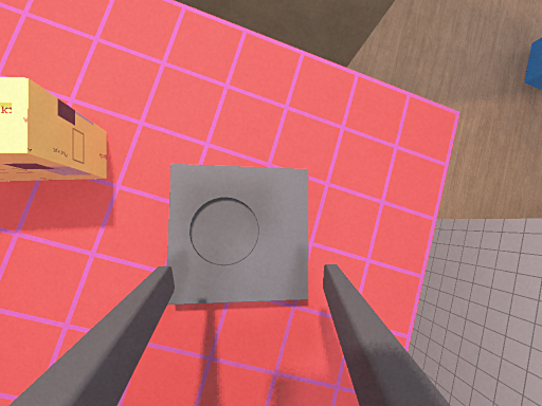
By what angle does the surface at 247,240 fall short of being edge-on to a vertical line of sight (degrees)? 90°
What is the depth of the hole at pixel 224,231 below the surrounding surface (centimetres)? 0.4 centimetres
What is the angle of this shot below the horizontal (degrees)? 81°
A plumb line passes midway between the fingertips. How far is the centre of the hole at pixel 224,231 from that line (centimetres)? 2.2 centimetres
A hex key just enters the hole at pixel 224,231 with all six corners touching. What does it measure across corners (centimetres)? 4.5 centimetres
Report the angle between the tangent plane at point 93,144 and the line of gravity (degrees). 0°
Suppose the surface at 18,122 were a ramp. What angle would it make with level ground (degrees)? 0°
